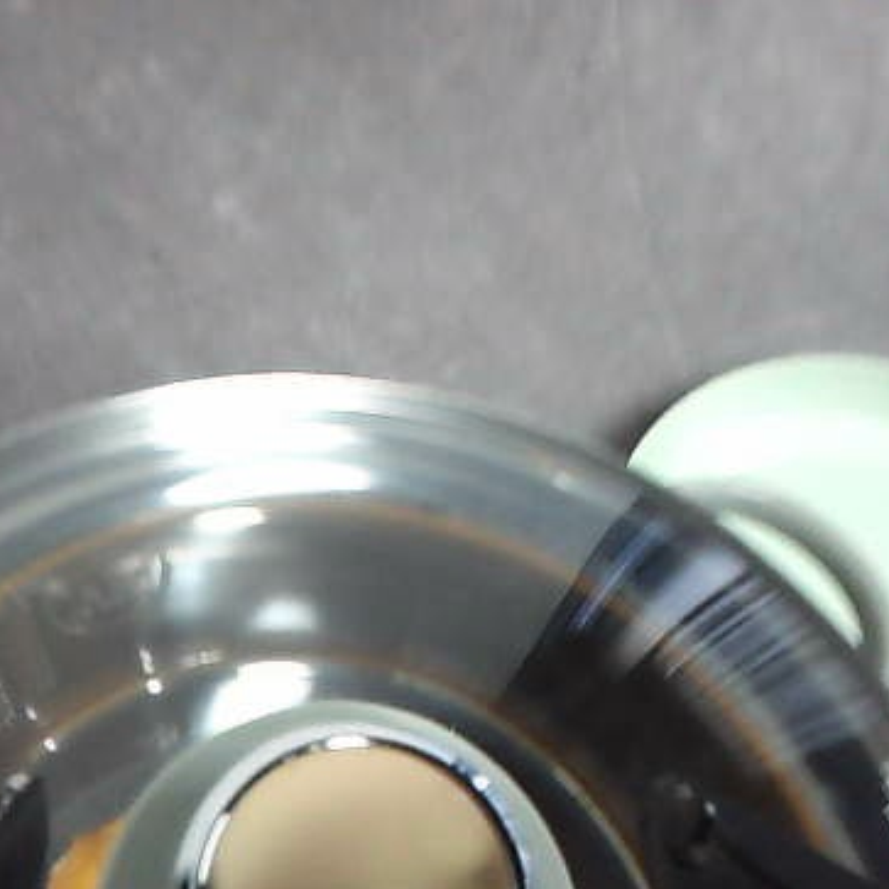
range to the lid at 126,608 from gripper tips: 12 cm
